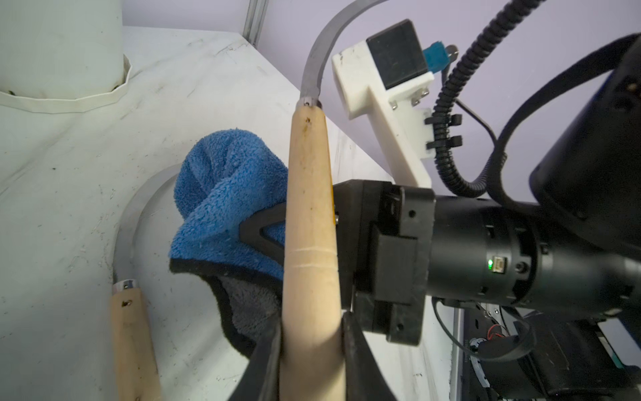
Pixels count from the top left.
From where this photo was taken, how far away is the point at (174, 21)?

Somewhere near 45.6 centimetres.

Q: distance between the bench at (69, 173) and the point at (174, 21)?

It comes to 39.3 centimetres.

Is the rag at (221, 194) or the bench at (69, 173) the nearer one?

The rag, it seems.

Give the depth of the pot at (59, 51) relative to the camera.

Close to 21.3 centimetres.

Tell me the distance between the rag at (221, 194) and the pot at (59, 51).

It's about 24.2 centimetres.

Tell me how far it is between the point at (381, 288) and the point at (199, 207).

10.7 centimetres or so.

